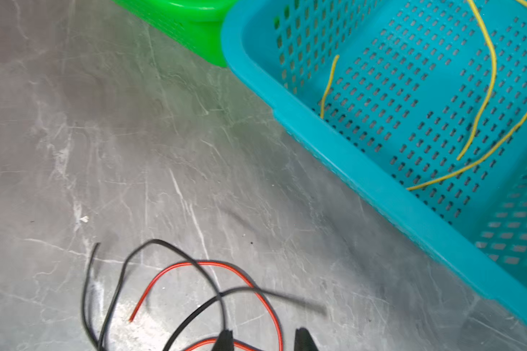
1. Which half of the picture (left or right) would you mask so that the part of the teal basket located at (521, 223) stays visible?
left
2. Suppose someone pokes the teal basket located at (521, 223) so it slides left in the picture; does it go away from the centre or toward the centre of the frame?
toward the centre
